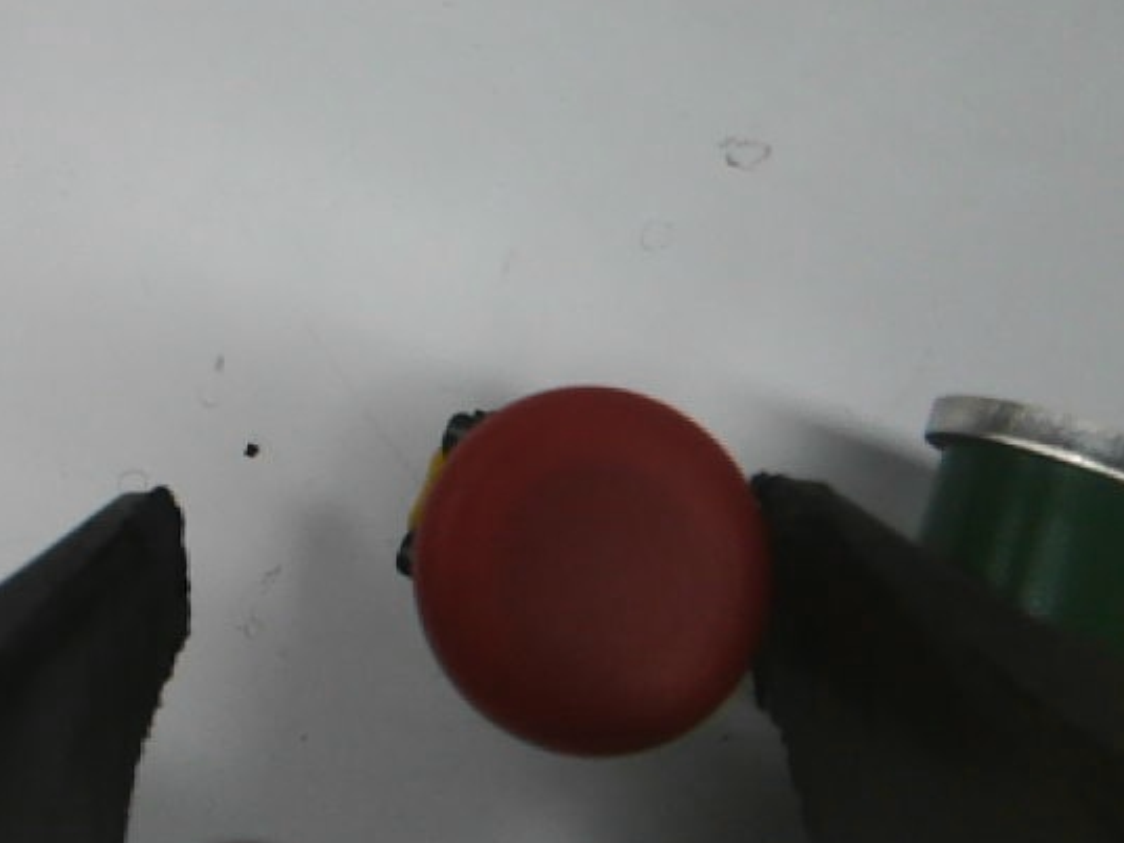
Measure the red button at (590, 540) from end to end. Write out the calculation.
True size ≈ 3.8 cm
Edges: (590, 388), (590, 753)
Apparent size = 753 - 388 = 365 px
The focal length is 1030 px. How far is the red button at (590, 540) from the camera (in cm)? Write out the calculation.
Depth = focal length · true size / apparent size = 1030 · 3.8 / 365 = 10.7 cm
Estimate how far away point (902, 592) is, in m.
0.086
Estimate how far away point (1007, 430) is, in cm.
12.1
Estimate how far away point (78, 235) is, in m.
0.191
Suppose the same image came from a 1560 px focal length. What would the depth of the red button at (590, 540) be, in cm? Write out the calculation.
Depth = focal length · true size / apparent size = 1560 · 3.8 / 365 = 16.2 cm
